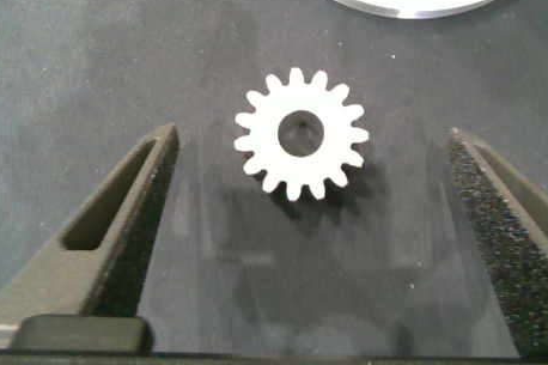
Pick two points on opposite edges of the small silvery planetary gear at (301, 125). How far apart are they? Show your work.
Real size ≈ 3.8 cm
Edges: (298, 197), (304, 80)
Apparent size = √((304 − 298)² + (197 − 80)²) = 117 px
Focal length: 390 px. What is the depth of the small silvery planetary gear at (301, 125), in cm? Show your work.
Distance = focal length × real size / apparent size = 390 × 3.8 / 117 = 12.7 cm
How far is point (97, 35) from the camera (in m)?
0.152
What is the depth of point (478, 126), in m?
0.150
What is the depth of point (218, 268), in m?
0.144
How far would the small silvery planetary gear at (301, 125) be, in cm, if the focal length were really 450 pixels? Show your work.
Distance = focal length × real size / apparent size = 450 × 3.8 / 117 = 14.6 cm
